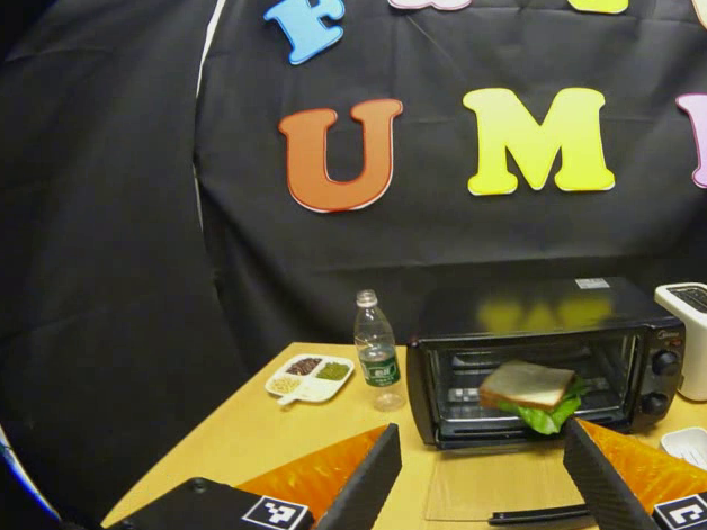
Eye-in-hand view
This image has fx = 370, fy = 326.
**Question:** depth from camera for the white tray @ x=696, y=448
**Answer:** From the lens, the white tray @ x=696, y=448 is about 22.5 centimetres away.

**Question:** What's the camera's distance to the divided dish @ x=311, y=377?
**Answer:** Looking through the camera, the divided dish @ x=311, y=377 is about 64.2 centimetres away.

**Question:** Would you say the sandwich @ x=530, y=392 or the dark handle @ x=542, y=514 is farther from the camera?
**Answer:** Of the two, the sandwich @ x=530, y=392 and the dark handle @ x=542, y=514, the farther is the sandwich.

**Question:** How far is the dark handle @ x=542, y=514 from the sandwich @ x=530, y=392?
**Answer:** The estimated distance from the sandwich @ x=530, y=392 to the dark handle @ x=542, y=514 is 17.8 centimetres.

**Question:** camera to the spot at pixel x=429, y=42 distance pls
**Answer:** The spot at pixel x=429, y=42 appears at a camera distance of 71.7 centimetres.

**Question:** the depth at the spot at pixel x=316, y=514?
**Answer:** Measured from the camera, the spot at pixel x=316, y=514 is 7.9 centimetres away.

